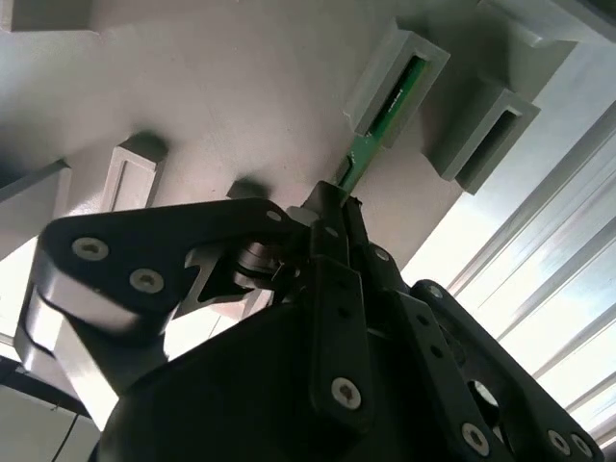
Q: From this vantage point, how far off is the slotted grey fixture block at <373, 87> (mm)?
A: Depth: 132mm.
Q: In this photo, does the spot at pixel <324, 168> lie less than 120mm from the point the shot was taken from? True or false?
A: False
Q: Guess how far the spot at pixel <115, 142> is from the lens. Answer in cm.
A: 16cm, roughly.
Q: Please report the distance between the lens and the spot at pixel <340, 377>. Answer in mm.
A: Its depth is about 67mm.
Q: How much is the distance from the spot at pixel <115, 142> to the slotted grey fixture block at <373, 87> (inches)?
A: Somewhere around 4in.
